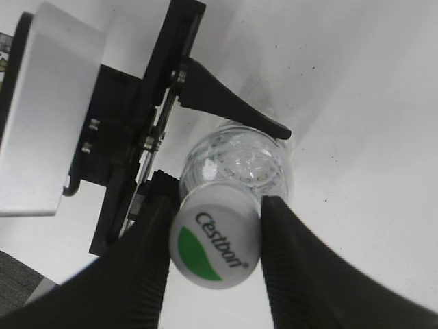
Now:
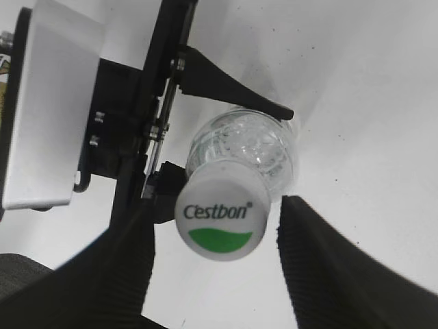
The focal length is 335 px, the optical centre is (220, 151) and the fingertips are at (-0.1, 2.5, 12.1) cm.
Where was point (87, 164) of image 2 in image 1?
[77, 170]
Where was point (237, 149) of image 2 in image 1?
[230, 162]
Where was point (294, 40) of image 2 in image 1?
[296, 58]
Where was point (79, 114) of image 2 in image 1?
[72, 123]
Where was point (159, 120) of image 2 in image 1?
[155, 130]
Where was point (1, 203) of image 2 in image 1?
out of view
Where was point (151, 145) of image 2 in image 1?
[144, 154]
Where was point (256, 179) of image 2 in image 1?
[249, 202]
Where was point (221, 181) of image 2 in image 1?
[215, 206]
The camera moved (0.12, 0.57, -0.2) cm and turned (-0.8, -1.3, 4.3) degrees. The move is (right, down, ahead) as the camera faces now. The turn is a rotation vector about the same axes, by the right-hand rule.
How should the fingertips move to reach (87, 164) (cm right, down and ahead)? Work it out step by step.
Same point in image 1: (77, 170)
Lens distortion: small
With the camera's turn undone = (77, 170) rotated by (0.8, 1.3, -4.3) degrees = (88, 175)
Disparity in y = 175 - 164 = 11 px
Pixels from centre = 175 - 151 = 24 px
Depth = (focal length · move down - pixels from centre · move ahead) / disparity = (335 · 0.57 - 24 · (-0.2)) / 11 = (190.95 - (-4.8)) / 11 = 195.75 / 11 = 17.8 cm
Right of the camera = (x - centre x) · depth / focal length = (87 - 220) · 17.8 / 335 = -7.1 cm
Down from the camera = (y - centre y) · depth / focal length = (164 - 151) · 17.8 / 335 = 0.7 cm
Offset = (right, down, depth) - fingertips = (-7.1, 0.7, 17.8) - (-0.1, 2.5, 12.1) = (-7.0, -1.8, 5.7) cm
Between the fingers? no
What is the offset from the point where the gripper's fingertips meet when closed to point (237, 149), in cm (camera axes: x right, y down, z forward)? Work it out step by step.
Same point in image 1: (230, 162)
Lens distortion: small
With the camera's turn undone = (230, 162) rotated by (0.8, 1.3, -4.3) degrees = (238, 156)
Disparity in y = 156 - 149 = 7 px, too small to triangulate
Depth by eye ≈ 16.1 cm
Right of the camera = (x - centre x) · depth / focal length = (237 - 220) · 16.1 / 335 = 0.8 cm
Down from the camera = (y - centre y) · depth / focal length = (149 - 151) · 16.1 / 335 = -0.1 cm
Offset = (right, down, depth) - fingertips = (0.8, -0.1, 16.1) - (-0.1, 2.5, 12.1) = (0.9, -2.6, 4.0) cm
Between the fingers? no
